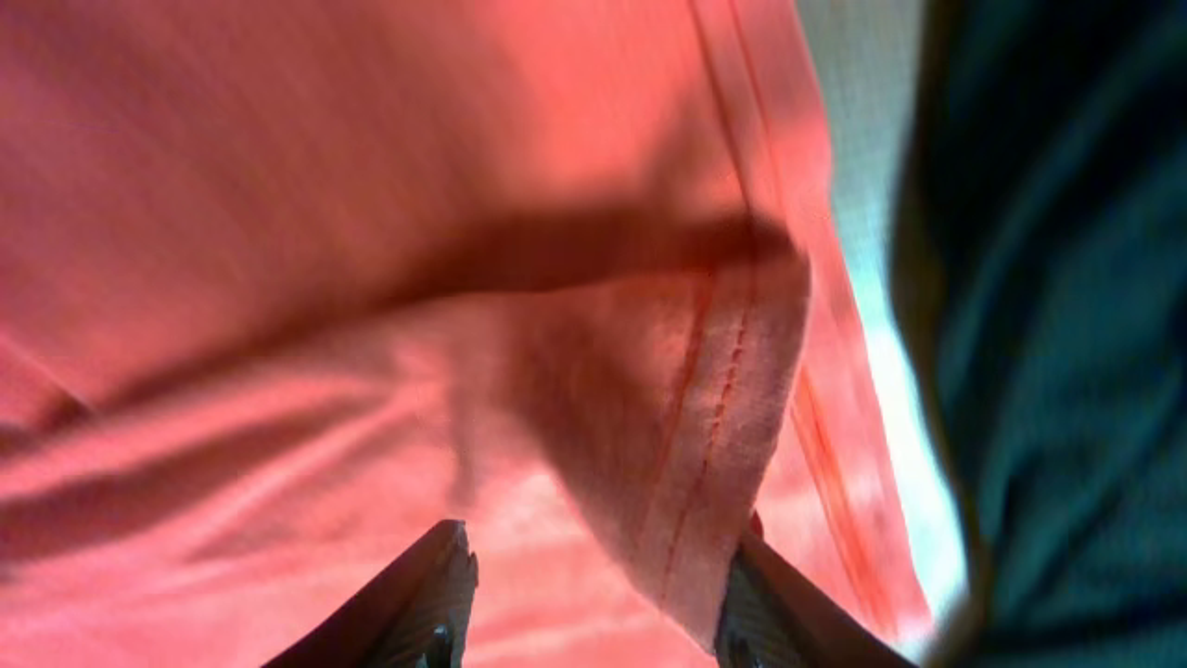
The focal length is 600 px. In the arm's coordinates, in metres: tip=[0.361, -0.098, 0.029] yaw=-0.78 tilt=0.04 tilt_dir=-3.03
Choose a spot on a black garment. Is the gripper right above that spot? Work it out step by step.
Black garment: at (1052, 160)
Going straight down, the gripper lands at: (592, 446)
Offset right in the picture ~ 0.069 m
Offset up in the picture ~ 0.057 m
Picture right, in the arm's axes = (cos(yaw), sin(yaw)) = (cos(-0.78), sin(-0.78)) = (0.711, -0.703)
Picture up, in the arm's axes = (-sin(yaw), cos(yaw)) = (0.703, 0.711)
Move = offset right * picture right + offset up * picture up = 0.069 * (0.711, -0.703) + 0.057 * (0.703, 0.711) = (0.089, -0.008) m
New position = tip + move = (0.361, -0.098) + (0.089, -0.008) = (0.450, -0.106) m
Distance to move = sqrt(0.089**2 + (-0.008)**2) = 0.089 m
Lined up (within 0.02 m)? 0.089 >= 0.02, so no
